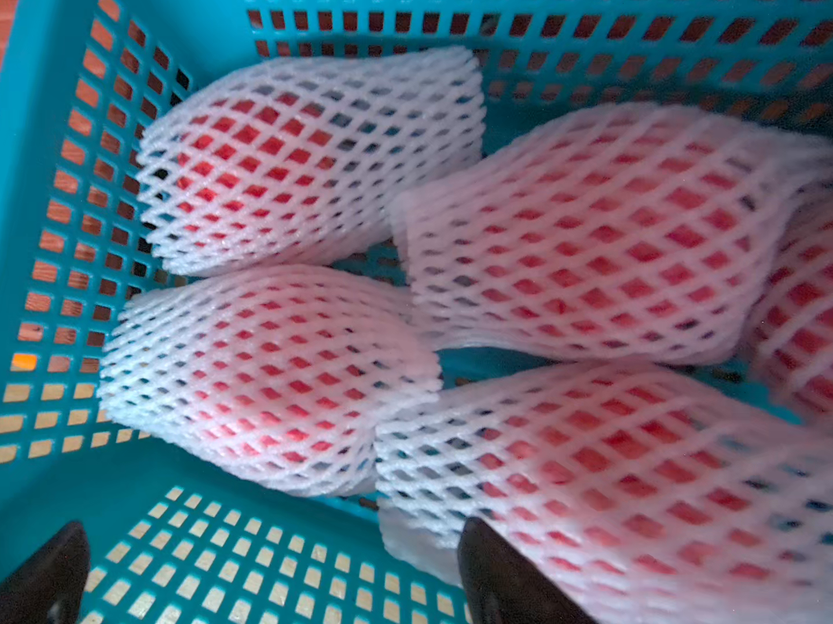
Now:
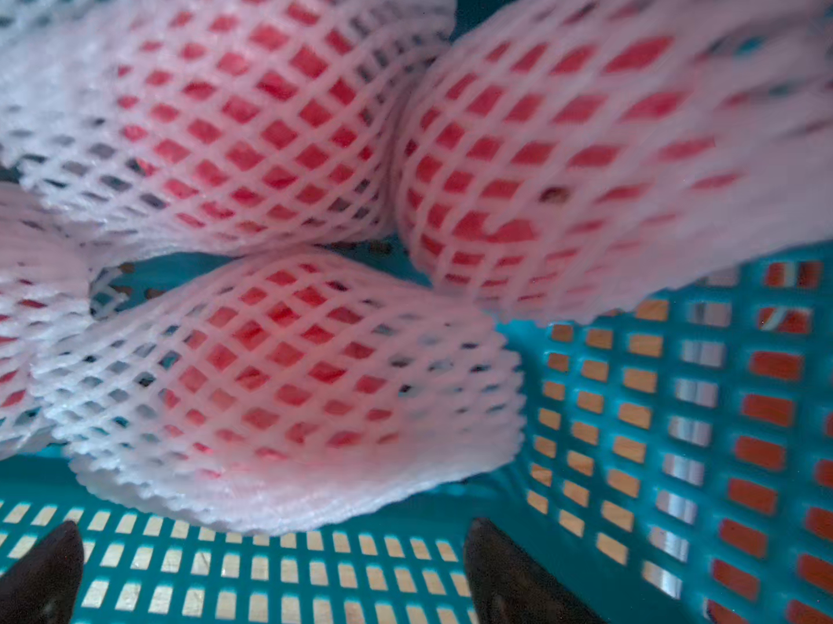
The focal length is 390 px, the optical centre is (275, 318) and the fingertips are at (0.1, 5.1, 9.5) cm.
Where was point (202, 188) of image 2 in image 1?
[579, 308]
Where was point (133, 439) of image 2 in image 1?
[464, 512]
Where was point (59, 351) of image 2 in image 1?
[397, 417]
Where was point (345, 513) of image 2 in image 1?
out of view
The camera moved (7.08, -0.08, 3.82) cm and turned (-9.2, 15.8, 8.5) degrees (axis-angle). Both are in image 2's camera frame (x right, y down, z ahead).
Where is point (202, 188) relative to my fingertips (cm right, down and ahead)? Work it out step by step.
In image 1: (579, 308)
Lens distortion: small
Without the rotation = (579, 308) rotated by (9.2, -15.8, -8.5) degrees = (430, 219)
Parallax in x = 430 - 202 = 228 px
Pixels from centre = 430 - 275 = 155 px
Depth = (focal length × move right - pixels from centre × move ahead) / parallax = (390 × 7.08 - 155 × 3.82) / 228 = (2761.2 - 592.1) / 228 = 2169.1 / 228 = 9.5 cm
Right of the camera ≈ -1.8 cm
Down from the camera ≈ -3.0 cm
Offset = (right, down, depth) - fingertips = (-1.8, -3.0, 9.5) - (0.1, 5.1, 9.5) = (-1.9, -8.1, 0.0) cm
If I closed now, would that point be between the fingertips? no
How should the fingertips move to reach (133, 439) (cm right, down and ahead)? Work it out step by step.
In image 1: (464, 512)
Lens distortion: small
Without the rotation = (464, 512) rotated by (9.2, -15.8, -8.5) degrees = (356, 408)
Parallax in x = 356 - 133 = 223 px
Pixels from centre = 356 - 275 = 81 px
Depth = (focal length × move right - pixels from centre × move ahead) / parallax = (390 × 7.08 - 81 × 3.82) / 223 = (2761.2 - 309.42) / 223 = 2451.78 / 223 = 11.0 cm
Right of the camera ≈ -4.0 cm
Down from the camera ≈ 3.2 cm
Offset = (right, down, depth) - fingertips = (-4.0, 3.2, 11.0) - (0.1, 5.1, 9.5) = (-4.1, -1.9, 1.5) cm
If I closed now, would that point be between the fingertips? no
